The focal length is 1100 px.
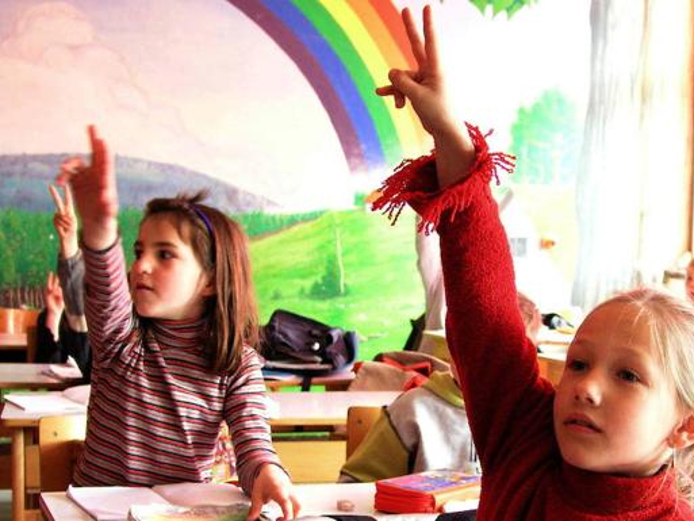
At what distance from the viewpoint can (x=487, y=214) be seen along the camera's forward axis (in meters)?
1.19

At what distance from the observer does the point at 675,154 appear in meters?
7.09

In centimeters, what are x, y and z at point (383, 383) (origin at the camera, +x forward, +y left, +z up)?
(419, -14, -47)

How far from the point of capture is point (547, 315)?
6.07 meters

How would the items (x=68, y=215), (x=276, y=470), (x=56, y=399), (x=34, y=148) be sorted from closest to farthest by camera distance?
(x=276, y=470) < (x=68, y=215) < (x=56, y=399) < (x=34, y=148)

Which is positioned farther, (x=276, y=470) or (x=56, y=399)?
(x=56, y=399)

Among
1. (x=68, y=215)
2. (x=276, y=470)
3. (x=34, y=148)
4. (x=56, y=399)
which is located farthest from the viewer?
(x=34, y=148)

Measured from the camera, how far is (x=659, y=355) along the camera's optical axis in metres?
1.22

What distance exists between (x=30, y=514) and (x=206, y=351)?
87 centimetres

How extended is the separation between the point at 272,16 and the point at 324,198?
3.75 ft

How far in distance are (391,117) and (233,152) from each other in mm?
1018

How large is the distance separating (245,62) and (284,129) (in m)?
0.47

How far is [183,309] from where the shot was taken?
208 cm

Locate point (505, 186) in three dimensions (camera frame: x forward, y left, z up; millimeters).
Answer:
(7273, -1050, 493)

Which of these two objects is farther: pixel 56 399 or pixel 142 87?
pixel 142 87

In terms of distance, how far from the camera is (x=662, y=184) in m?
7.12

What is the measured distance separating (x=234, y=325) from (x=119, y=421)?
0.90 ft

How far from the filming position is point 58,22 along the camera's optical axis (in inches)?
249

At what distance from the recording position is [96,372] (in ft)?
6.84

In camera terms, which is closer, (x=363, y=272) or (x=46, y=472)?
(x=46, y=472)

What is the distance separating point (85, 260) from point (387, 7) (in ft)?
17.2

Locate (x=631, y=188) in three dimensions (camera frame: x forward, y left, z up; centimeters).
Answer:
(713, -185, 47)

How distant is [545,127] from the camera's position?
23.8ft
